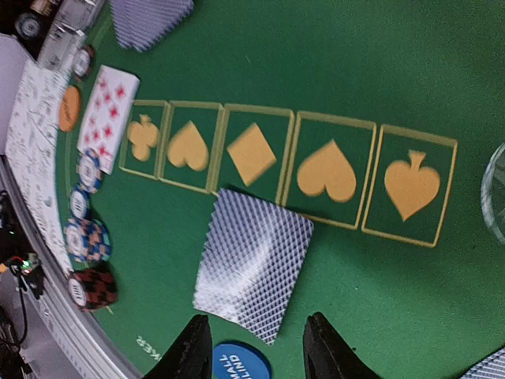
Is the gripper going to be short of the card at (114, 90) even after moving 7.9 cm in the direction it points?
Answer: Yes.
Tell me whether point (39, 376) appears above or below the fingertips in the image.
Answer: Below.
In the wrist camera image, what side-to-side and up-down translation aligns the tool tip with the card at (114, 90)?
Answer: 12.0 cm to the left and 7.8 cm up.
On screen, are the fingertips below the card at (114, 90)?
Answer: Yes.
